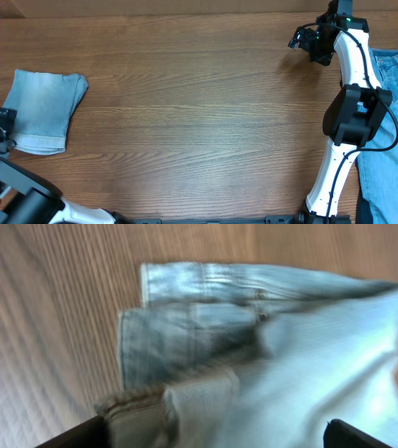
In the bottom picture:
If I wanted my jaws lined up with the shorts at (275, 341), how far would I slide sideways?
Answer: About 0.048 m to the right.
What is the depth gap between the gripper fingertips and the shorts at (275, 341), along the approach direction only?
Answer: Around 0.104 m forward.
